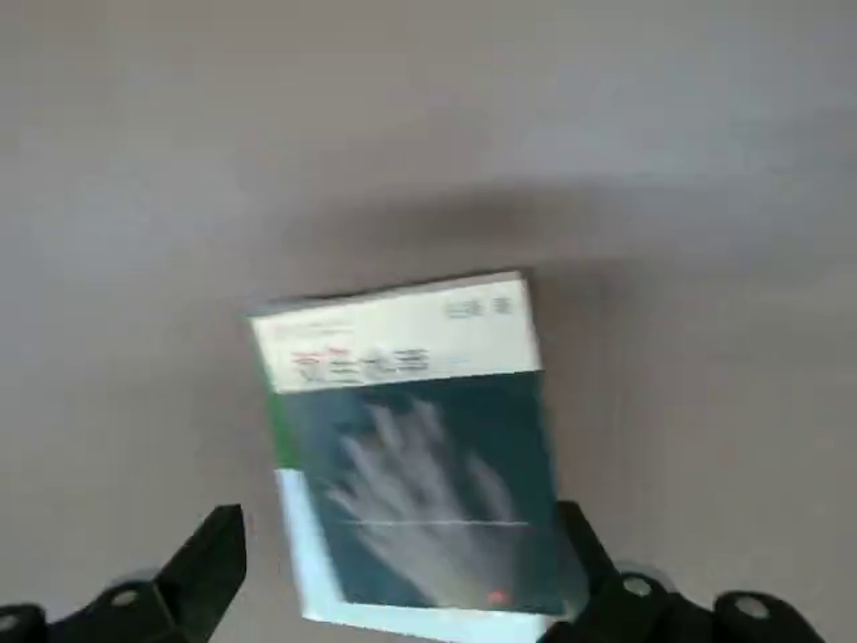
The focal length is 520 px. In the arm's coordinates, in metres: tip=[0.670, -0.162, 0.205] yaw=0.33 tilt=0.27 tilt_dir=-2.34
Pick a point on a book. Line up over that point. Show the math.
Book: pixel (406, 389)
Where the gripper would land: (476, 365)
Offset right in the picture ≈ -0.043 m
Offset up in the picture ≈ -0.019 m
Picture right, in the arm's axes = (cos(yaw), sin(yaw)) = (cos(0.33), sin(0.33)) = (0.946, 0.324)
Picture up, in the arm's axes = (-sin(yaw), cos(yaw)) = (-0.324, 0.946)
Move = offset right * picture right + offset up * picture up = -0.043 * (0.946, 0.324) + (-0.019) * (-0.324, 0.946) = (-0.035, -0.032) m
Target = tip + move = (0.670, -0.162) + (-0.035, -0.032) = (0.635, -0.194) m
Length of the move = sqrt((-0.035)^2 + (-0.032)^2) = 0.047 m
Lined up before the move (within 0.02 m)? 0.047 >= 0.02, so no
